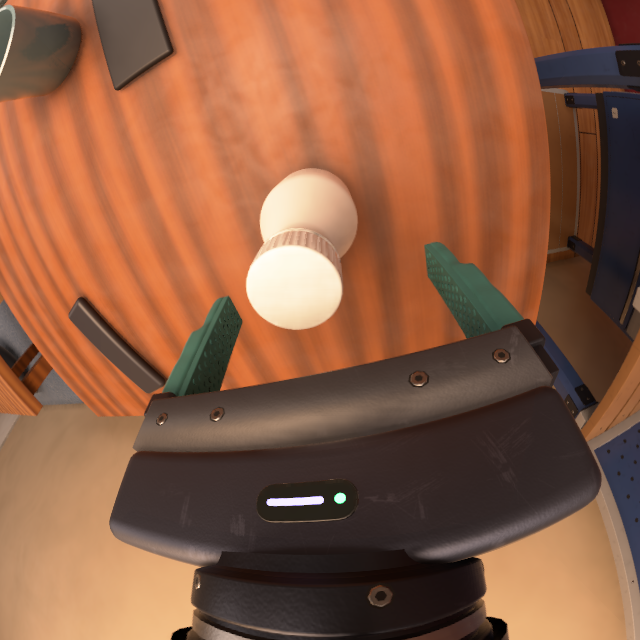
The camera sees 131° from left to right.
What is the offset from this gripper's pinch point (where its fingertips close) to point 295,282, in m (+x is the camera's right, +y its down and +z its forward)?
(-0.012, 0.007, -0.059)

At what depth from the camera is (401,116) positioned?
15.6 cm

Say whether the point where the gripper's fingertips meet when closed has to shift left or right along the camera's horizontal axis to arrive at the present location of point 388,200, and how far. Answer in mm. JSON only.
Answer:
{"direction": "right", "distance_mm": 48}

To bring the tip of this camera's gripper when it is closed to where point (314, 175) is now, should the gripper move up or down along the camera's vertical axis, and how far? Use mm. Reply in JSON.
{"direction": "up", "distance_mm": 62}

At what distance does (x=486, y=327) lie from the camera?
0.081 meters

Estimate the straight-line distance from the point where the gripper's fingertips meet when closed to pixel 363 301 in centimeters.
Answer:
10.4

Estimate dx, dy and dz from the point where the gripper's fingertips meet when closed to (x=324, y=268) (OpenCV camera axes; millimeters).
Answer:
(-2, 3, -62)

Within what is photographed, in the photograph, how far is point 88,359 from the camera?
0.317m

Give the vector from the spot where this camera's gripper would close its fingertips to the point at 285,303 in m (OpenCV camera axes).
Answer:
(-0.016, 0.014, -0.054)

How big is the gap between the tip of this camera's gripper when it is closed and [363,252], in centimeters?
8.5

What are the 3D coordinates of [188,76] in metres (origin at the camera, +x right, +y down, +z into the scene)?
(-0.097, -0.180, 0.134)

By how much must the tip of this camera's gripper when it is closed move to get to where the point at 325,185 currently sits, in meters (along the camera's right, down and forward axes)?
(-0.001, -0.053, -0.013)

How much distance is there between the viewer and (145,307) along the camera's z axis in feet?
0.849

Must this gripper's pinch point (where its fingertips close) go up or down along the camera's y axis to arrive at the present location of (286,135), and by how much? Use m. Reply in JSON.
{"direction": "up", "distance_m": 0.111}

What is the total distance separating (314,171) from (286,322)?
4.36 inches

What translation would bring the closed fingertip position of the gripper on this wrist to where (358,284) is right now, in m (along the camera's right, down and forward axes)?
(0.029, -0.011, 0.088)

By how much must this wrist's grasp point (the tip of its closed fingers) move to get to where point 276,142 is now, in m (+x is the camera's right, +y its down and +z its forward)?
(-0.035, -0.108, 0.019)

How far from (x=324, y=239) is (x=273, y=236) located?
0.063 feet

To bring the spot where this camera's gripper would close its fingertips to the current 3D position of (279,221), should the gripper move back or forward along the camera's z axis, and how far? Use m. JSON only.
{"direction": "back", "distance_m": 0.031}
